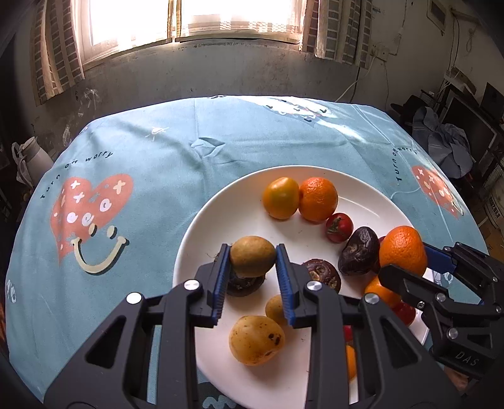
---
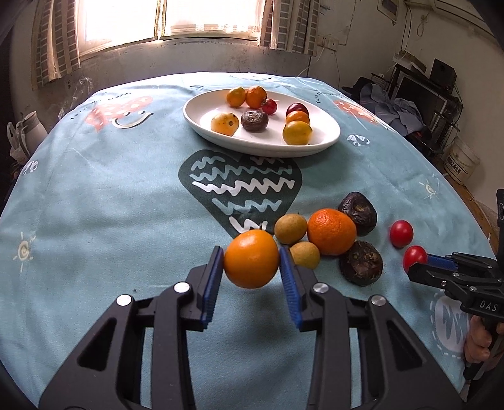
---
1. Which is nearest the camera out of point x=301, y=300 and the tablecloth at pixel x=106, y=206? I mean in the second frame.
Point x=301, y=300 is nearer.
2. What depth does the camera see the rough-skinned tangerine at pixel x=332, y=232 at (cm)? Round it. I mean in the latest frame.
Roughly 15 centimeters.
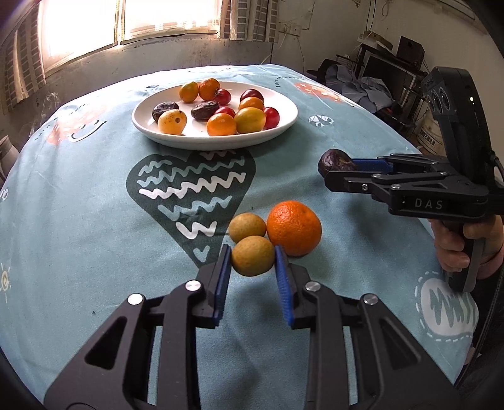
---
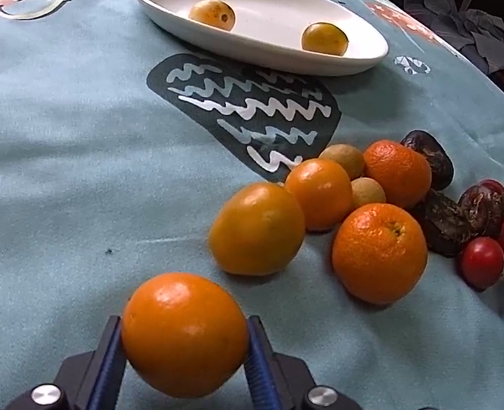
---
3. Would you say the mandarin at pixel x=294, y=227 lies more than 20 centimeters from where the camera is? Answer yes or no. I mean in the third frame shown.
No.
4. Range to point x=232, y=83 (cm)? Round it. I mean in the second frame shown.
44 centimeters.
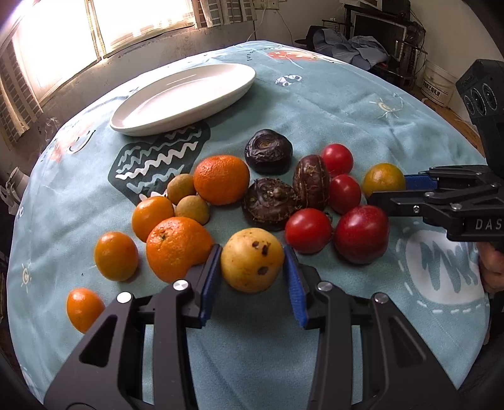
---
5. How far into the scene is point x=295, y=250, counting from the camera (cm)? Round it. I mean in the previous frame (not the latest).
Close to 16 centimeters.
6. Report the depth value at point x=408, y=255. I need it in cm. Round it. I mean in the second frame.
Around 14 centimeters.
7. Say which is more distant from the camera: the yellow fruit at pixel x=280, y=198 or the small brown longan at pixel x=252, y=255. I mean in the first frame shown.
Looks like the yellow fruit.
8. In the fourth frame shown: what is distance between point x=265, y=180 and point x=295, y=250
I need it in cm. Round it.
Close to 6 centimeters.
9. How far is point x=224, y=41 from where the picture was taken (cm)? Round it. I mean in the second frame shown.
Roughly 78 centimeters.
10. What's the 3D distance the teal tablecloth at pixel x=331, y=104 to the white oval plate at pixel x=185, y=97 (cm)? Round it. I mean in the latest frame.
My estimate is 24 centimeters.
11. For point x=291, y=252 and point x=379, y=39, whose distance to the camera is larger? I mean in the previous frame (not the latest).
The more distant is point x=379, y=39.
